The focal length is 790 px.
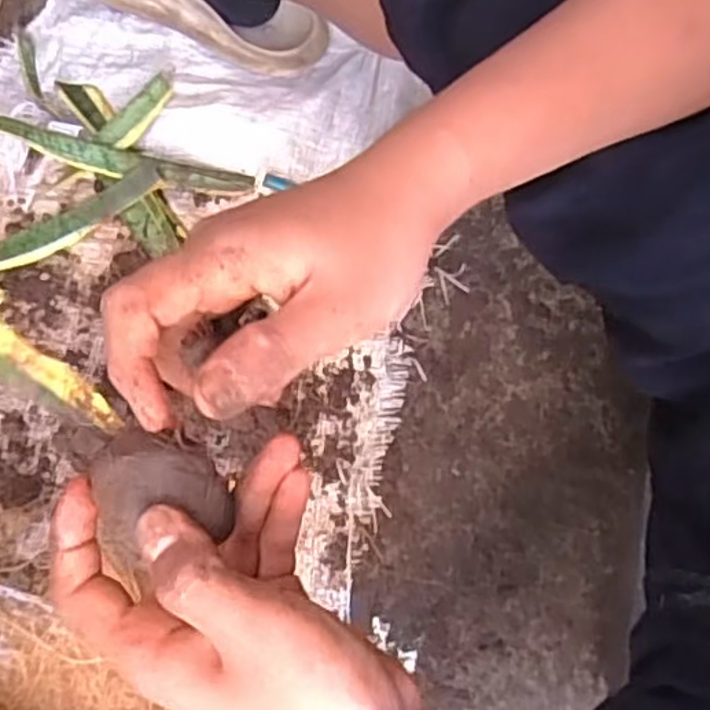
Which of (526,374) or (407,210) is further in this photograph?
(526,374)

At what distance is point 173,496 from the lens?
0.268m

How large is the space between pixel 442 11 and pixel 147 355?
322 millimetres

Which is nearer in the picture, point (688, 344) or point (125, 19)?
point (688, 344)

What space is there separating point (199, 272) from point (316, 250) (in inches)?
1.62

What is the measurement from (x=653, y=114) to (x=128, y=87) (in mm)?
572

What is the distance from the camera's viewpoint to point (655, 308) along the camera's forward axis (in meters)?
0.493

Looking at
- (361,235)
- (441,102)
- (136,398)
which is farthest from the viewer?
(441,102)

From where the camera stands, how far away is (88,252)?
0.735m

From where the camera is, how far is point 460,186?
0.296m

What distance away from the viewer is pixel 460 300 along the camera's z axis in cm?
73.1

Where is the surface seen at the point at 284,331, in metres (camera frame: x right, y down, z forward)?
(-0.024, -0.009, 0.263)

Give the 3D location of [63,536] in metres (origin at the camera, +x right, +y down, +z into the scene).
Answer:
(-0.101, 0.062, 0.274)

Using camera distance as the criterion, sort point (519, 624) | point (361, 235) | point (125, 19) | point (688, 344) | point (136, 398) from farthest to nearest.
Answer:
point (125, 19)
point (519, 624)
point (688, 344)
point (361, 235)
point (136, 398)

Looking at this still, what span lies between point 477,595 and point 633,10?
19.73 inches

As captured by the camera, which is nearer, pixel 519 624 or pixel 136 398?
pixel 136 398

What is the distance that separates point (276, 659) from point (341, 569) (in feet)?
1.484

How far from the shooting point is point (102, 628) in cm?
26.6

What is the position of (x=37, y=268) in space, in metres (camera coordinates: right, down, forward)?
(-0.300, -0.083, 0.731)

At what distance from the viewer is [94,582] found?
277mm

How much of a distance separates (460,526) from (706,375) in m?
0.274

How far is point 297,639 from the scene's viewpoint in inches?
9.79

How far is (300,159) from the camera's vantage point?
73.2cm
